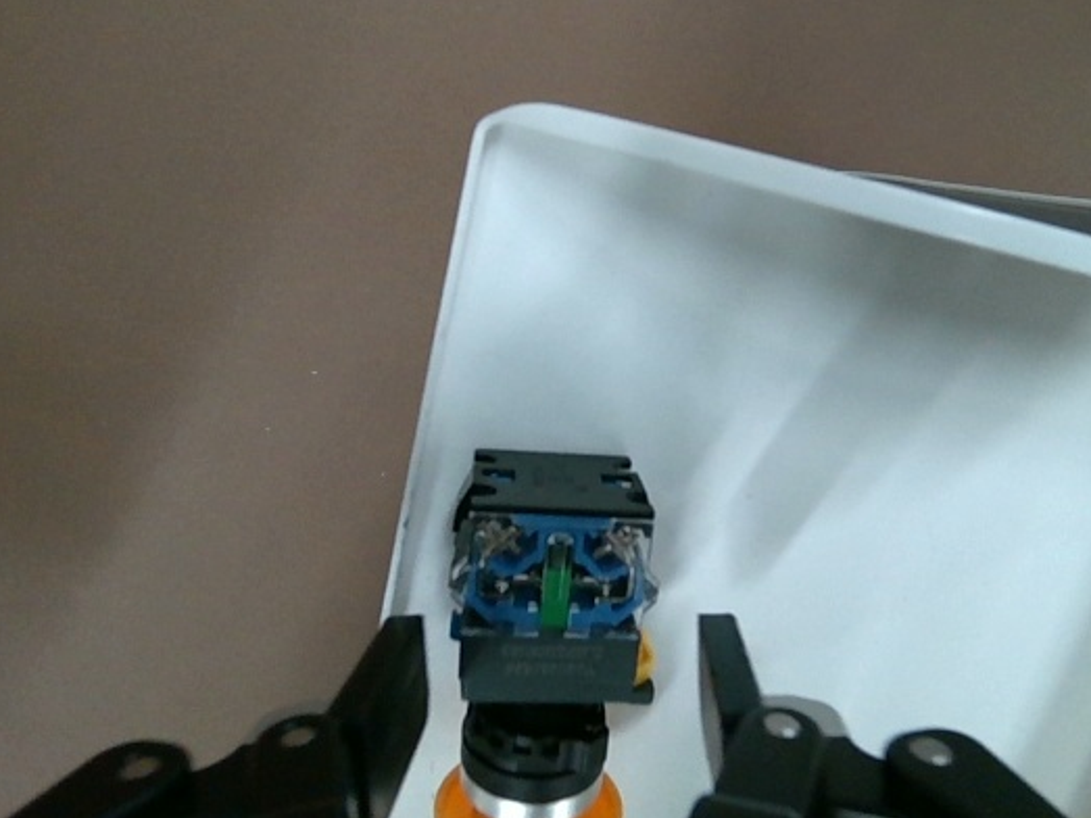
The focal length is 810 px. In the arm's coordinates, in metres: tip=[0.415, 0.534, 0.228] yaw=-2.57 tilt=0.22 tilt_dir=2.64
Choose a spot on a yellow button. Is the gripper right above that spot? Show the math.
Yellow button: at (551, 604)
Spot straight below the gripper: (560, 652)
Offset right in the picture: about -0.002 m
Offset up in the picture: about 0.019 m
Picture right, in the arm's axes = (cos(yaw), sin(yaw)) = (cos(-2.57), sin(-2.57)) = (-0.841, -0.541)
Picture up, in the arm's axes = (-sin(yaw), cos(yaw)) = (0.541, -0.841)
Move = offset right * picture right + offset up * picture up = -0.002 * (-0.841, -0.541) + 0.019 * (0.541, -0.841) = (0.012, -0.015) m
Target = tip + move = (0.415, 0.534) + (0.012, -0.015) = (0.427, 0.519) m
Length of the move = sqrt(0.012^2 + (-0.015)^2) = 0.019 m
Lined up (within 0.02 m)? 0.019 < 0.02, so yes
